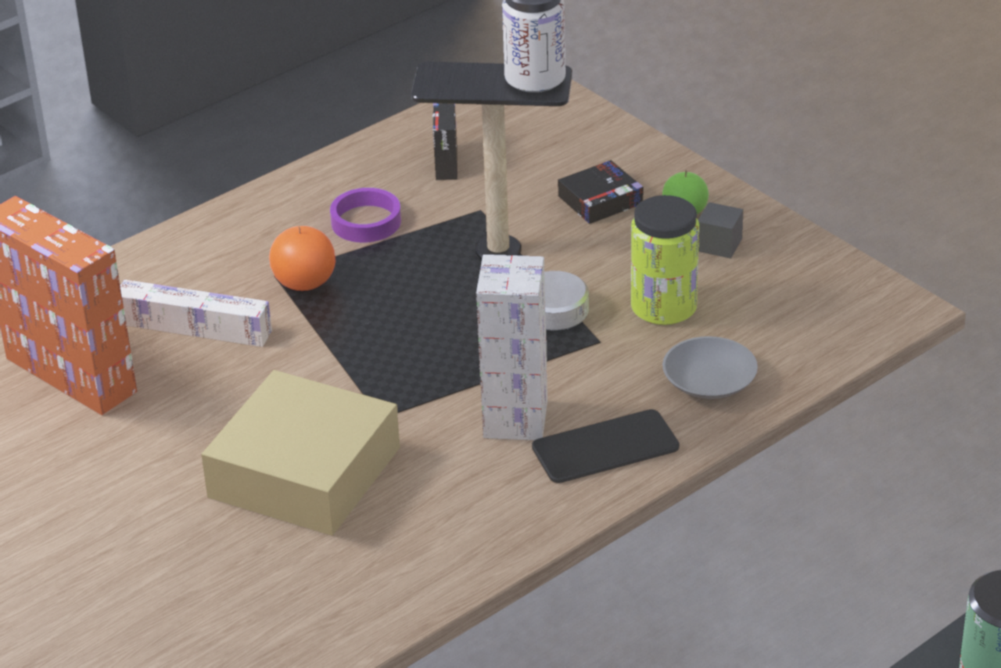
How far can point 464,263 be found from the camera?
3.049 m

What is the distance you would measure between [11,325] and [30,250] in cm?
15.7

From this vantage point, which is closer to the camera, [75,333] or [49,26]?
[75,333]

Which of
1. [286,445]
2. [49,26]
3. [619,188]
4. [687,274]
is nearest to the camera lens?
[286,445]

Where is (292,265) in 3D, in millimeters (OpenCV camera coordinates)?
(-259, -85, 2964)

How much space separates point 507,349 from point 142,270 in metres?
0.604

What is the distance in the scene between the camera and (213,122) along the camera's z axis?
457.2cm

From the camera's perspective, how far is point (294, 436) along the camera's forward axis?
105.87 inches

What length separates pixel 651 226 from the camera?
2.853 m

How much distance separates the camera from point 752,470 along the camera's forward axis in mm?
3727

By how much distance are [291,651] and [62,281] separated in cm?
53.4

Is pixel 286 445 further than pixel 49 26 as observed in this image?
No

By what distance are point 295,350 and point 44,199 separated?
1597 mm

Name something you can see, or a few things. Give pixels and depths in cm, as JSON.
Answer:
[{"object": "box", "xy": [445, 141], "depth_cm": 316.6}]

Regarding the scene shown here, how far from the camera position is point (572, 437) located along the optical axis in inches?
108.73

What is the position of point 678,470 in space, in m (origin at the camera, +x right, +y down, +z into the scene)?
(0.203, 0.156, 2.723)

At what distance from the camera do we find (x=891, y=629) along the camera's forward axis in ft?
11.297

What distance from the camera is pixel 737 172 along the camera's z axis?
4383mm
